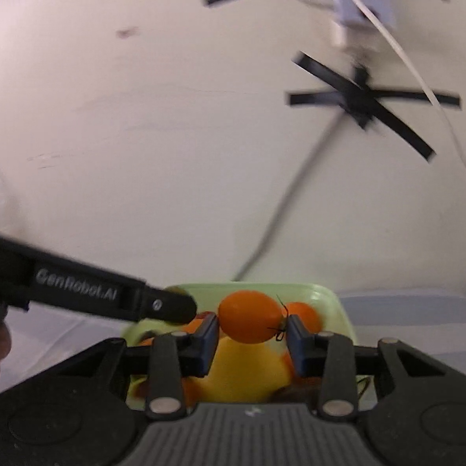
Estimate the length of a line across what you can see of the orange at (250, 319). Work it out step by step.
True size ≈ 2.7 cm
Edge pixels: (250, 290), (250, 343)
Size in the image = 343 − 290 = 53 px
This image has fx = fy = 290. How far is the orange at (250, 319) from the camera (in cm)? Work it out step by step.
Distance from the camera = focal length × true size / size in the image = 290 × 2.7 / 53 = 14.8 cm
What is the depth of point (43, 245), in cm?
47.4
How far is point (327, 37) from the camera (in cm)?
28.6
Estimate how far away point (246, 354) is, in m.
0.173
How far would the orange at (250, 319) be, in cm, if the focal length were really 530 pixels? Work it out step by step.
Distance from the camera = focal length × true size / size in the image = 530 × 2.7 / 53 = 27.0 cm
